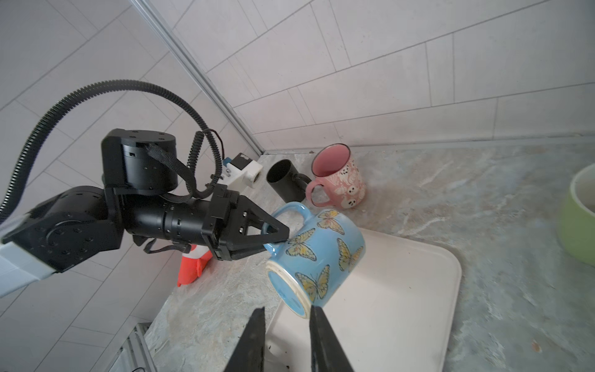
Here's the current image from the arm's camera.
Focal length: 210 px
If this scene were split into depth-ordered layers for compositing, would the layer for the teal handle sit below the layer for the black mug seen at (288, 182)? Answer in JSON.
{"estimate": "no"}

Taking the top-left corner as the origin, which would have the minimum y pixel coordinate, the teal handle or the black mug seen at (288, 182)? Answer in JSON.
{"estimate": "the black mug"}

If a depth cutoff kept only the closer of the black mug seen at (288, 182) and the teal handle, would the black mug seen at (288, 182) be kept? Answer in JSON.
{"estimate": "no"}

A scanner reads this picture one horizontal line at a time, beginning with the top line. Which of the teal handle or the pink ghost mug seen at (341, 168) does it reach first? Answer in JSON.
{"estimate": "the pink ghost mug"}

